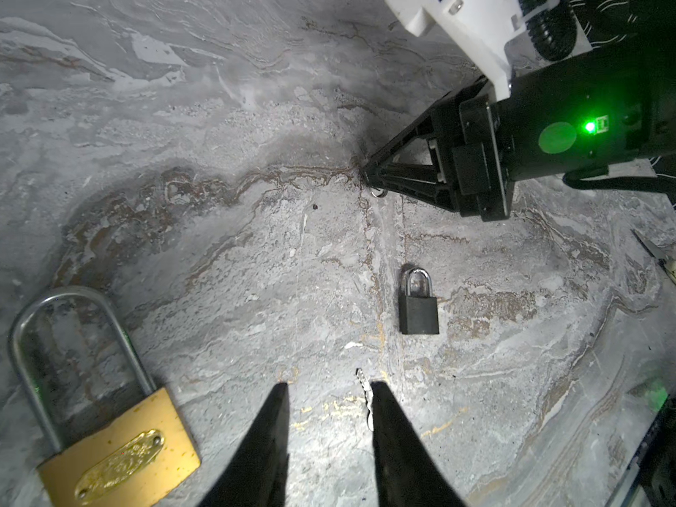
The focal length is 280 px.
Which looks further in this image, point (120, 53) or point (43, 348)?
point (120, 53)

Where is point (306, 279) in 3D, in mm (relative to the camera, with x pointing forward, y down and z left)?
(211, 17, 24)

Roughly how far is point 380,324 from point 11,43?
0.30m

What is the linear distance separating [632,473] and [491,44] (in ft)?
1.36

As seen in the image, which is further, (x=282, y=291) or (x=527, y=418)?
(x=527, y=418)

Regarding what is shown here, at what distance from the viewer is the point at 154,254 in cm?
17.6

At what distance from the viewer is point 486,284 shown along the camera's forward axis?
0.915 ft

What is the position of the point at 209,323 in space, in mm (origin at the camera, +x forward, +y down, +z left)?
(182, 41, 82)

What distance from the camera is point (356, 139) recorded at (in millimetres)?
250

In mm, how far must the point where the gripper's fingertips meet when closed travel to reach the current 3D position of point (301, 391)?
110

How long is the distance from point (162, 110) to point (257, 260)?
118mm

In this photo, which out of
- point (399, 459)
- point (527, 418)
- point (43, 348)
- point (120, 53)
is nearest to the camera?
point (399, 459)

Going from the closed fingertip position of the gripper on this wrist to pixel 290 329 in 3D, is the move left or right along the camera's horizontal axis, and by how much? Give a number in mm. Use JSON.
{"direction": "left", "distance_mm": 31}

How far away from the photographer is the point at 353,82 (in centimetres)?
26.0

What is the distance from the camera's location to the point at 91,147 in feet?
0.56

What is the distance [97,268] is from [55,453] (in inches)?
3.37

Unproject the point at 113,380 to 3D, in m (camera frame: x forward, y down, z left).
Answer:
(0.159, 0.066, 0.124)

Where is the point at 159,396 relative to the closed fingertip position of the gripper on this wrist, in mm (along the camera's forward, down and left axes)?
(58, 26, 94)

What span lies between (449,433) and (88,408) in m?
0.24

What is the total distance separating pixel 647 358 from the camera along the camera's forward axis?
35.3 cm

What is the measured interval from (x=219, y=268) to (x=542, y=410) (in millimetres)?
311

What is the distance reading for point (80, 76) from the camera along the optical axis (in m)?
0.17

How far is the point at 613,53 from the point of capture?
13.2 centimetres

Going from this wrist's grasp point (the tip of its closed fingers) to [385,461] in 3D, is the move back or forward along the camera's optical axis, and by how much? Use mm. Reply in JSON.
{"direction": "back", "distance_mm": 19}

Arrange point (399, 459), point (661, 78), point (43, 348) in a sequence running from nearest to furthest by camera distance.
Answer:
point (399, 459)
point (661, 78)
point (43, 348)

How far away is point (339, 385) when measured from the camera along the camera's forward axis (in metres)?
0.21

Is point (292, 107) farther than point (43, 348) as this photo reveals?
Yes
